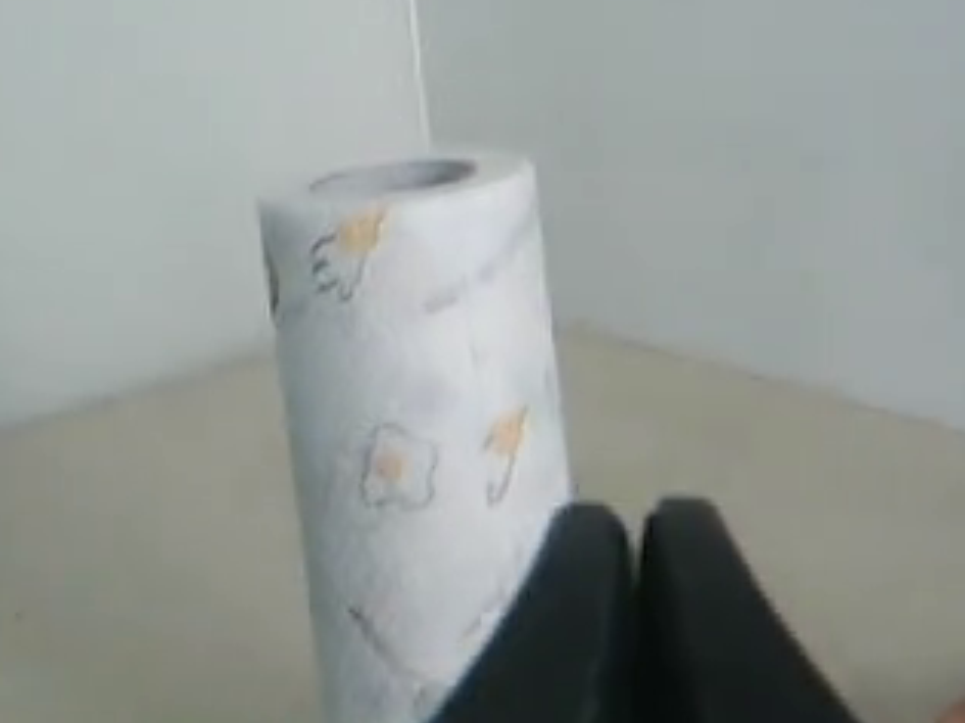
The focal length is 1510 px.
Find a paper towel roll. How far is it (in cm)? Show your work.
Location: (402, 268)
Edges: (299, 492), (563, 460)
Size in pixels = √((563 − 299)² + (492 − 460)²) = 266 px
Physical size ≈ 7.8 cm
Distance = focal length × physical size / size in pixels = 1510 × 7.8 / 266 = 44.3 cm
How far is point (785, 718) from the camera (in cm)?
8.4
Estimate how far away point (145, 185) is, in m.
1.03
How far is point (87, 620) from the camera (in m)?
0.73
